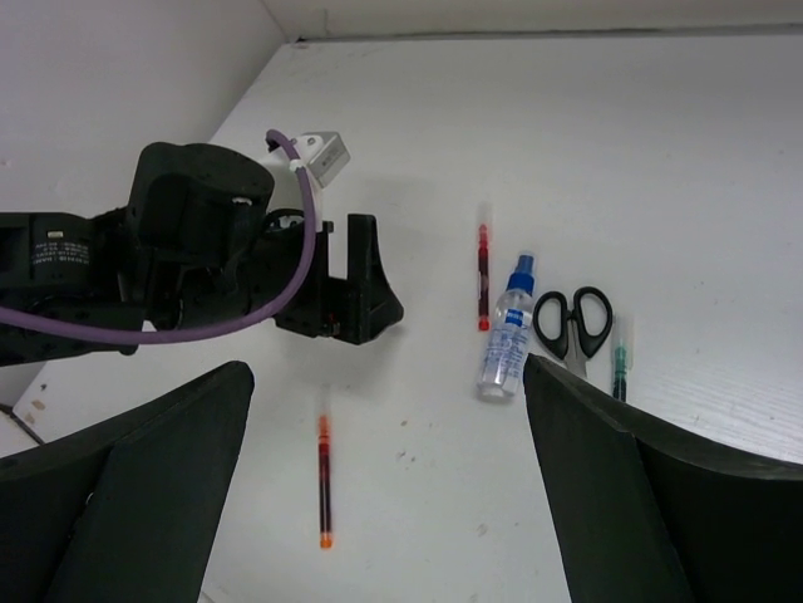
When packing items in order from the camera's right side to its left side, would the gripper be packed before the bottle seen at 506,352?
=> no
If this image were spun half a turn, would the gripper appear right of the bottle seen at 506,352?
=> yes
